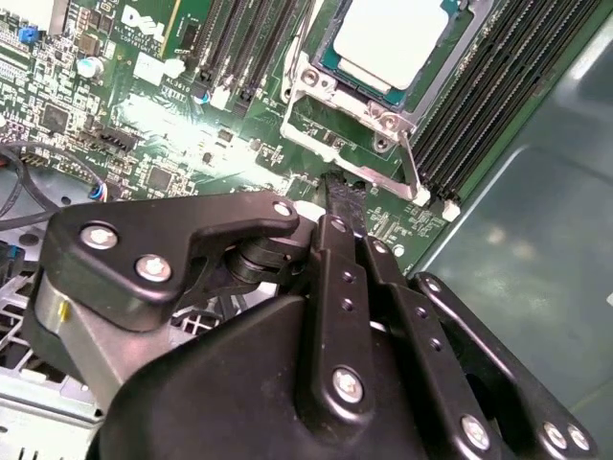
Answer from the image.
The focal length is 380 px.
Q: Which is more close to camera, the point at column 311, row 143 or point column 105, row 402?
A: point column 105, row 402
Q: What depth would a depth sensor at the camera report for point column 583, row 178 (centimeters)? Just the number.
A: 15.9
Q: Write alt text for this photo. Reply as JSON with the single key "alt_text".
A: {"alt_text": "A black robotic hand over a green computer motherboard with a processor and black memory slots"}
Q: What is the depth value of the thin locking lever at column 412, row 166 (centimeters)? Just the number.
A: 20.0
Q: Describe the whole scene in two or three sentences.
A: A black robotic hand with silver screws reaches over a green Dell circuit board inside a computer case. A processor sits in its socket near the top, with long black memory slots on both sides. Grey metal surfaces of the case show at the right.
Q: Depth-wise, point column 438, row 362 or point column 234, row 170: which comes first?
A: point column 438, row 362
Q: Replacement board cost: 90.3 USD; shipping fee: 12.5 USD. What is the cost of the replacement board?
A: 90.3 USD
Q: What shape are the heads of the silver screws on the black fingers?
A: The screw heads are round.
